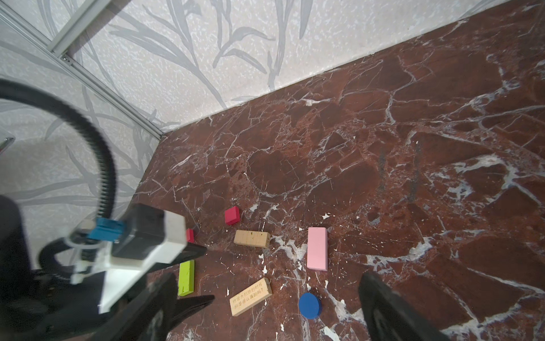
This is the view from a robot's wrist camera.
Pointing the fingers straight at the blue disc calls for a shift of 6.6 cm right and 19.5 cm down.
The remaining forward travel before the fingers are even with the blue disc is 10.6 cm.
To face the tan bar at (258, 291) head-on, the hand should translate 0.9 cm left and 22.3 cm down.
The lateral move that lines the hand up with the pink bar at (316, 253) is 8.4 cm right.
The Euclidean distance from the gripper fingertips to the red cube at (233, 212) is 34.3 cm.
The remaining forward travel before the fingers are even with the pink bar at (316, 253) is 15.5 cm.
